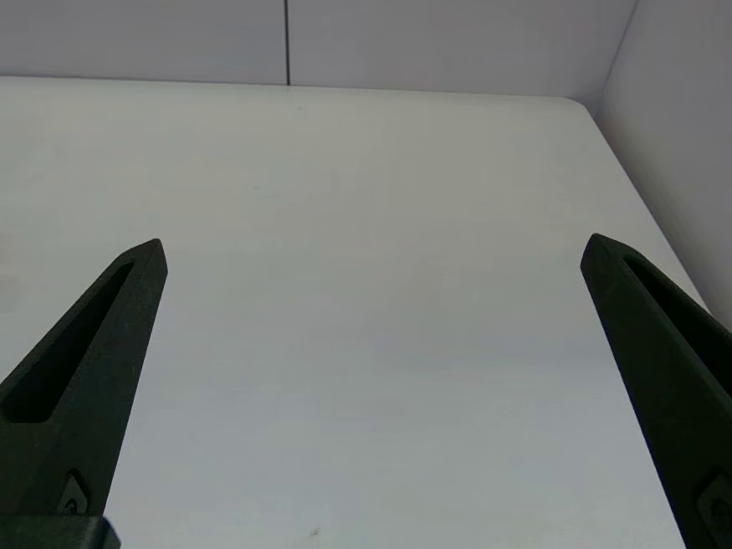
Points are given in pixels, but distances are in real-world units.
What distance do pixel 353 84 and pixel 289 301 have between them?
370 millimetres

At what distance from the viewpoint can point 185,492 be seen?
1.014 feet

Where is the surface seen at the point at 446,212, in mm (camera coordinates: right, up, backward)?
(76, 60, -531)

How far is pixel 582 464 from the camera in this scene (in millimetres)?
344

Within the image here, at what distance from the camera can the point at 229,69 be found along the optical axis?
66.8 centimetres

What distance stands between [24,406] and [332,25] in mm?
639

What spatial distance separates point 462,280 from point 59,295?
331 millimetres

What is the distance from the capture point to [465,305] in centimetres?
44.1

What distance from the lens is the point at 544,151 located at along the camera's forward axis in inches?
24.73

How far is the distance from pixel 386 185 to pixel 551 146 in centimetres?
21.5

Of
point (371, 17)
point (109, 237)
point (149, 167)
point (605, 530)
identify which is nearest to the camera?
point (605, 530)

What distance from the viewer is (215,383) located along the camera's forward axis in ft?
1.204

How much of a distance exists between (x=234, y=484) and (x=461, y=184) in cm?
37.8

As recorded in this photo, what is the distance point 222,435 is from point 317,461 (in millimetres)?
63

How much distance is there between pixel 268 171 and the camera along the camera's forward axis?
566mm

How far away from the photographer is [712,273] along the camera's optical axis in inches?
19.27

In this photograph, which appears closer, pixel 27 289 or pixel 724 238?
pixel 27 289

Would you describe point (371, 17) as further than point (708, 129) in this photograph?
Yes

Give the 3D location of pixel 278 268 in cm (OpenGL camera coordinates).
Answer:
(-7.6, 0.5, -45.7)

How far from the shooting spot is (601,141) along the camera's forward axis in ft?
2.155

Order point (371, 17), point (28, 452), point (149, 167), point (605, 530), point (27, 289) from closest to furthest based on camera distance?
1. point (28, 452)
2. point (605, 530)
3. point (27, 289)
4. point (149, 167)
5. point (371, 17)

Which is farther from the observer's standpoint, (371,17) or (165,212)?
(371,17)

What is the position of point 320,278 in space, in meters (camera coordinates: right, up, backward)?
(-0.039, -0.003, -0.452)
